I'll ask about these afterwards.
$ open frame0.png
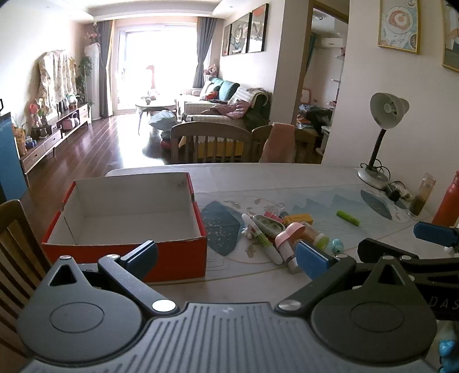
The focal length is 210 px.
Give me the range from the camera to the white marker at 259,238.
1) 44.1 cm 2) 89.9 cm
1)
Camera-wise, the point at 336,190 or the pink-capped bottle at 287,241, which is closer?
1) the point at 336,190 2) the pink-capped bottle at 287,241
2)
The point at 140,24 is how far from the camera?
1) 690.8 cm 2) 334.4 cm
2)
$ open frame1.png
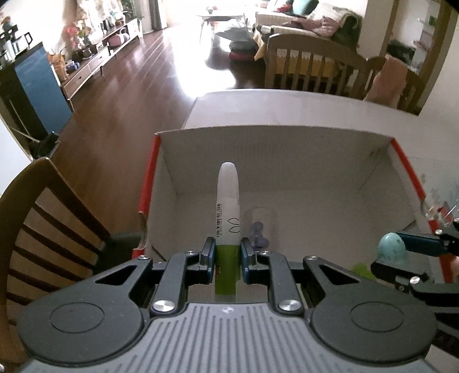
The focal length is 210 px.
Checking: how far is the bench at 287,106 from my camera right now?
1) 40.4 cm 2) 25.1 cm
1)
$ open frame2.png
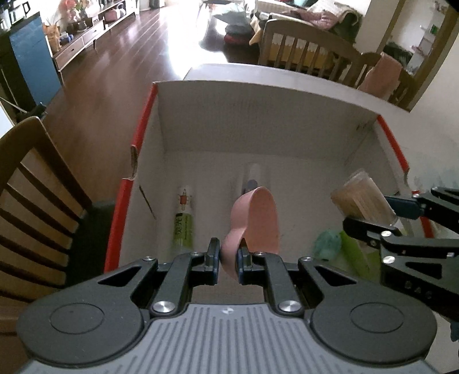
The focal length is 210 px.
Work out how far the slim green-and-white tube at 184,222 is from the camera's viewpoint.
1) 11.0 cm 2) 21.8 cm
2)
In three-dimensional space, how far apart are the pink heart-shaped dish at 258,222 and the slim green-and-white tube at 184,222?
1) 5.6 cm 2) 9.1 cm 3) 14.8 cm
2)
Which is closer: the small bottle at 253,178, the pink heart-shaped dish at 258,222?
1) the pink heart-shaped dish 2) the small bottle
1)
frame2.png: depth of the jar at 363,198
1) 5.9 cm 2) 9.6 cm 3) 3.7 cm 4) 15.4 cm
4)
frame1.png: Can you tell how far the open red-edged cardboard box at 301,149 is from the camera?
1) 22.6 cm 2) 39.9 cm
1)
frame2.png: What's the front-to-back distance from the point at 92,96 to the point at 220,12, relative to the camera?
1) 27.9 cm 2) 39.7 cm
1)
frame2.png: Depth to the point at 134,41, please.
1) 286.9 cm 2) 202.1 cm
2)
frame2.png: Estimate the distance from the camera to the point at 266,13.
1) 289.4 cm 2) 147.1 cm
2)
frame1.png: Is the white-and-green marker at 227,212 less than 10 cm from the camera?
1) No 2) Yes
1)
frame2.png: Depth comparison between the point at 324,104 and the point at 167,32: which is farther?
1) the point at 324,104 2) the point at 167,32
2)
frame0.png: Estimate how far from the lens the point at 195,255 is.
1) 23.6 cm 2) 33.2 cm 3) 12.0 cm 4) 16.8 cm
2)
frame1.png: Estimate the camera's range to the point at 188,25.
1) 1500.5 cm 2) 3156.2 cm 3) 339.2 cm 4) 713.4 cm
3)
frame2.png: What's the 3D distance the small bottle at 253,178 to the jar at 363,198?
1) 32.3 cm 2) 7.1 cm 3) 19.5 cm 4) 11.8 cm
4)
